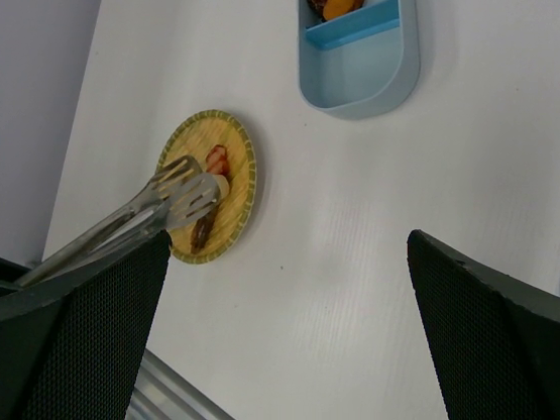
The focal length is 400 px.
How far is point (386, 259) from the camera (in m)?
0.330
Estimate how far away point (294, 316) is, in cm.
37.7
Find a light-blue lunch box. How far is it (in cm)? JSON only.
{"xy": [361, 72], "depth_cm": 36.8}
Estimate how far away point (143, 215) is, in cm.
38.7
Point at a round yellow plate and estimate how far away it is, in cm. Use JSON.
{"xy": [245, 178], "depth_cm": 42.1}
